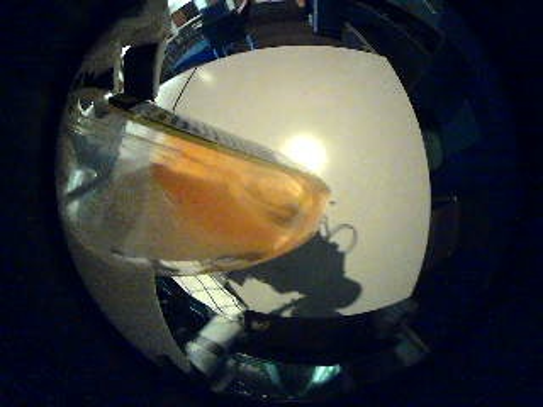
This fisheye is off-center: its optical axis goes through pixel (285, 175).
1. Tell me the distance from the viewpoint to the point at (284, 109). In m, please. Use a full sentence.
The photo places the point at (284, 109) at a depth of 0.297 metres.
2. How far is the point at (336, 75) to the point at (358, 255)? In m, please. Use a full sentence.
The straight-line distance between the point at (336, 75) and the point at (358, 255) is 0.477 metres.
3. Give me the range from the camera to the point at (289, 262). In m, please. Use a full sentence.
From the viewpoint of this photo, the point at (289, 262) is 0.216 metres away.
4. Say the depth of the point at (336, 75). In m, please. Use a full sentence.
In camera coordinates, the point at (336, 75) has a depth of 0.314 metres.
